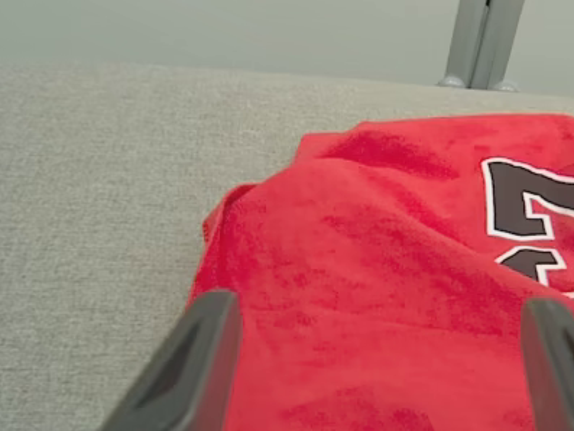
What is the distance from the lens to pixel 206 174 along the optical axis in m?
0.342

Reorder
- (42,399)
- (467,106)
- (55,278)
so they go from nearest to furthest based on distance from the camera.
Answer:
1. (42,399)
2. (55,278)
3. (467,106)

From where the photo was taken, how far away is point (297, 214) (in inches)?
10.27

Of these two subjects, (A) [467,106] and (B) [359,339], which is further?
(A) [467,106]

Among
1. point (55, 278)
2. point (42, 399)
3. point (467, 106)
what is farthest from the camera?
point (467, 106)

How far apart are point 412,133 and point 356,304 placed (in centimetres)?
10.1

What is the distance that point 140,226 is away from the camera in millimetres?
303

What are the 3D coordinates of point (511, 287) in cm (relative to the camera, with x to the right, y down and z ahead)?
(7.8, 2.4, 23.7)

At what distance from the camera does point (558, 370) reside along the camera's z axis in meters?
0.084

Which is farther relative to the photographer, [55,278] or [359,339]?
[55,278]

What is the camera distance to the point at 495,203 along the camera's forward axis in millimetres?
287

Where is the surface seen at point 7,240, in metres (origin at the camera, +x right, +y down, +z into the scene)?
(-0.110, 0.010, 0.290)

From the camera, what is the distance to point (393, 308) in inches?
9.55

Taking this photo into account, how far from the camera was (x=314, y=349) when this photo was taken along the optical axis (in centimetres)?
22.9

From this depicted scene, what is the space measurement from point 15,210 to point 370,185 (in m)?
0.151

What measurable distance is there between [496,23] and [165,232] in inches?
25.18

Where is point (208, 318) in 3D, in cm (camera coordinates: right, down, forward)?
(-1.0, 1.4, 9.7)

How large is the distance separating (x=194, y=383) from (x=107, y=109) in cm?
33.1

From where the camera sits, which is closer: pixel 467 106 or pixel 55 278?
pixel 55 278

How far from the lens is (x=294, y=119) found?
15.93 inches

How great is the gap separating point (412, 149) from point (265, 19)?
0.546 metres

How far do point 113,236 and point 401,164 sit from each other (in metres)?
0.124

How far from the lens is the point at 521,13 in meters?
0.813
